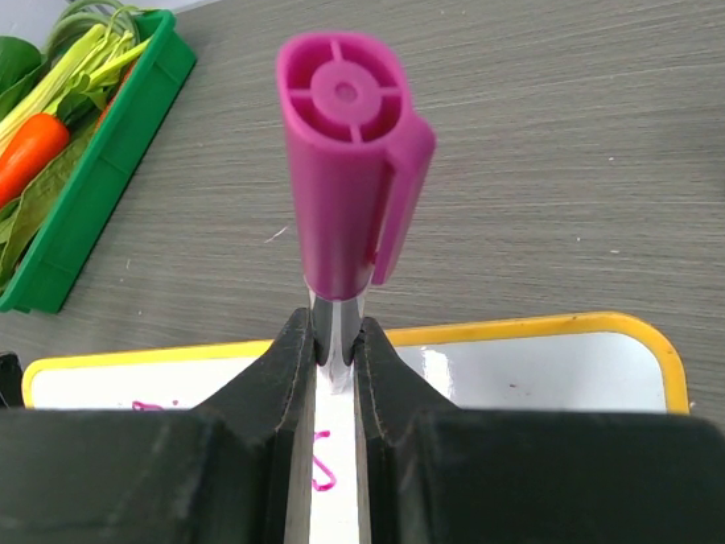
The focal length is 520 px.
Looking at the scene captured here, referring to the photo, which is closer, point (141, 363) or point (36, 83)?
point (141, 363)

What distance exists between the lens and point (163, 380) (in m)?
0.23

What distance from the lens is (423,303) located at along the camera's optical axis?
350mm

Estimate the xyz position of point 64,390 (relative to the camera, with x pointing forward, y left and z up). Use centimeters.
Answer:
(25.5, 15.1, -6.0)

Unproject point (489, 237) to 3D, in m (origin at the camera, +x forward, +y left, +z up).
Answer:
(0.346, -0.084, 0.023)

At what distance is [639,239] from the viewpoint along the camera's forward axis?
302 mm

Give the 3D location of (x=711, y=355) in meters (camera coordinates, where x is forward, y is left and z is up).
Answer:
(0.266, -0.176, -0.042)

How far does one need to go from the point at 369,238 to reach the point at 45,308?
55.7 centimetres

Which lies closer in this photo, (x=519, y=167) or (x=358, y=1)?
(x=519, y=167)

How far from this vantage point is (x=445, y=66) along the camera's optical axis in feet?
1.38

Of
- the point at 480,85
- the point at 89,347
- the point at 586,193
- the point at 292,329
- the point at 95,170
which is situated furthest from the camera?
the point at 95,170

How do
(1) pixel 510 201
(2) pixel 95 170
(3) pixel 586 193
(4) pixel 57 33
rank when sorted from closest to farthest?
1. (3) pixel 586 193
2. (1) pixel 510 201
3. (2) pixel 95 170
4. (4) pixel 57 33

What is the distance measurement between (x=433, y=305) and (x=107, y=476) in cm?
32.0

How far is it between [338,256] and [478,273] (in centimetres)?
27.7

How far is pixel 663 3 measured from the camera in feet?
1.16

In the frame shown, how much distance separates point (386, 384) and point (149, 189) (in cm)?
52.3

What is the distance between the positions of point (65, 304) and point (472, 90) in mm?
458

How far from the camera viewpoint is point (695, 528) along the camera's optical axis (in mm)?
31

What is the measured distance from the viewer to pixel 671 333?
27.7 centimetres

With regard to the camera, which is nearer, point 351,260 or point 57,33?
point 351,260

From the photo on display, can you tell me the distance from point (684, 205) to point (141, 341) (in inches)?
16.87

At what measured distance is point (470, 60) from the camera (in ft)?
1.35

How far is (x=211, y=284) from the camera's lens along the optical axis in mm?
448
